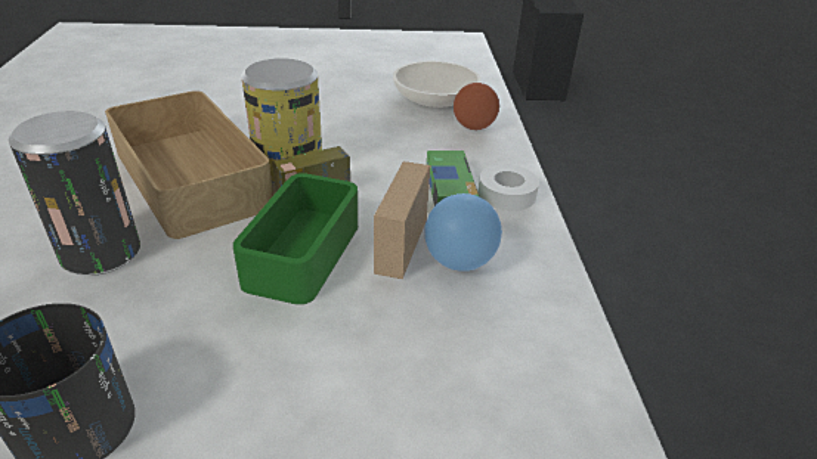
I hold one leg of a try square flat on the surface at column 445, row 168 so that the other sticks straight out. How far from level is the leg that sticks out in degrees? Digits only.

90

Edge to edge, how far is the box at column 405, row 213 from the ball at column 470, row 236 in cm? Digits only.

1.0

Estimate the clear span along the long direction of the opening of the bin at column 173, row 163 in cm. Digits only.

19.2

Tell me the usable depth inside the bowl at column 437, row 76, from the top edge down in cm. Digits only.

2.9

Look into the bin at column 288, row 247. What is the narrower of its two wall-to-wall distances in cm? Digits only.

5.5

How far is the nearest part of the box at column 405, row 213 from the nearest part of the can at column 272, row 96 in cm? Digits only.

11.3

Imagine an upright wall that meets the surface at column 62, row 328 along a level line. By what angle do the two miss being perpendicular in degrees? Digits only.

90

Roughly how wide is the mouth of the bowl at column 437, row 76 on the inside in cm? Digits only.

10.9

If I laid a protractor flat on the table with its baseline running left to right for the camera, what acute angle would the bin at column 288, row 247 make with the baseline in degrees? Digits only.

74

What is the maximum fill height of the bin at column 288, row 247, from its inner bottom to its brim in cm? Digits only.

3.7

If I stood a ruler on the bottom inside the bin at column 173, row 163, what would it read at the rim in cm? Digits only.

4.8

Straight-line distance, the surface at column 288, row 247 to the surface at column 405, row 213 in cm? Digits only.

11.9

